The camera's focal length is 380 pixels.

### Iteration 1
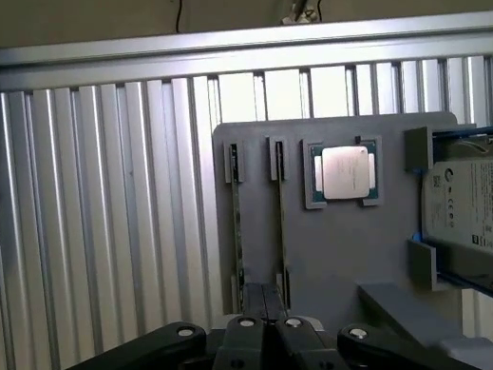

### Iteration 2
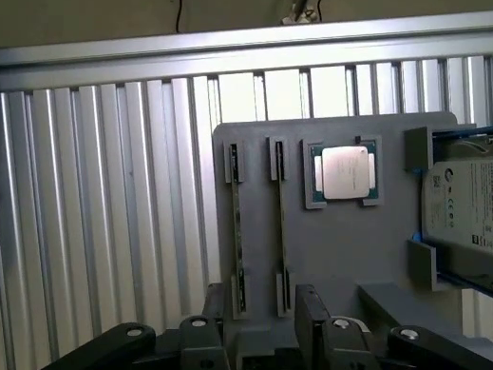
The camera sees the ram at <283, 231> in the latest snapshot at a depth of thirty-one centimetres.
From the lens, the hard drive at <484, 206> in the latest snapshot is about twenty-four centimetres away.
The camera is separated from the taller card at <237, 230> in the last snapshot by thirty-one centimetres.
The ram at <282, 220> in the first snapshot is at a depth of thirty-one centimetres.
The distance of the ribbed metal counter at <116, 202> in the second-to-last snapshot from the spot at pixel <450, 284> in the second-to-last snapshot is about twenty-eight centimetres.
